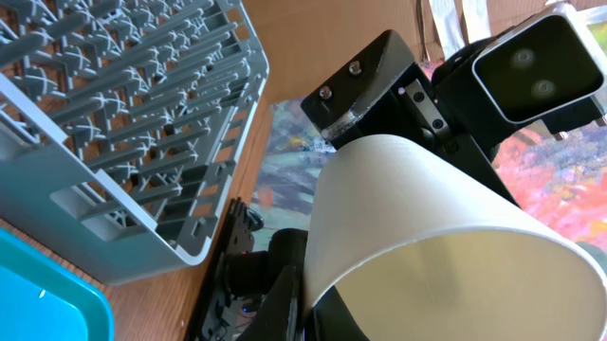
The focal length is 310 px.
> Which is nearer in depth, the surface at column 316, row 103 or the surface at column 496, row 283?
The surface at column 496, row 283
> What's farther from the viewpoint: the surface at column 433, row 130 or the surface at column 214, row 46?
The surface at column 214, row 46
> Now find how far the surface at column 487, row 103 is from the surface at column 433, row 130.
About 1.2 in
> In terms of depth, which comes first from the camera: the surface at column 487, row 103 or the surface at column 211, row 81?
The surface at column 487, row 103
> How much distance separates the camera from the surface at column 209, row 229?
About 12.6 in
